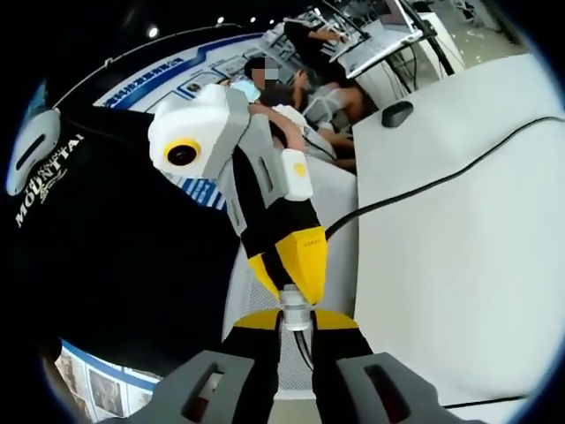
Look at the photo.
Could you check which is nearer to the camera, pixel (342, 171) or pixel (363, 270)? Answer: pixel (363, 270)
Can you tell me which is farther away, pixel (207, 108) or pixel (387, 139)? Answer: pixel (387, 139)
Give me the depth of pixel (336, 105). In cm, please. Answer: 127.7
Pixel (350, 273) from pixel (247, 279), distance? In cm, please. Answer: 17.7
